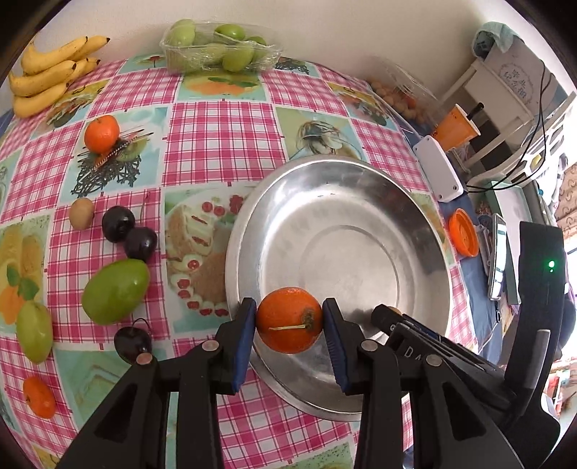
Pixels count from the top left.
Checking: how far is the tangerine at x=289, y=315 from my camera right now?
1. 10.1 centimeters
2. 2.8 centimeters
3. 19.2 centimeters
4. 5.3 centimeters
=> 1
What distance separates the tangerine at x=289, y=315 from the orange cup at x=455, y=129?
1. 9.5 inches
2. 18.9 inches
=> 2
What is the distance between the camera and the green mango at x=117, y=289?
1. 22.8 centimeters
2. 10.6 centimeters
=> 2
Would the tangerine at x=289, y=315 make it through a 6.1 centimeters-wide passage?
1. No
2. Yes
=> 2
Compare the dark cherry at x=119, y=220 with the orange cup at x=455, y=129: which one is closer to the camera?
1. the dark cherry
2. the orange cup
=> 1
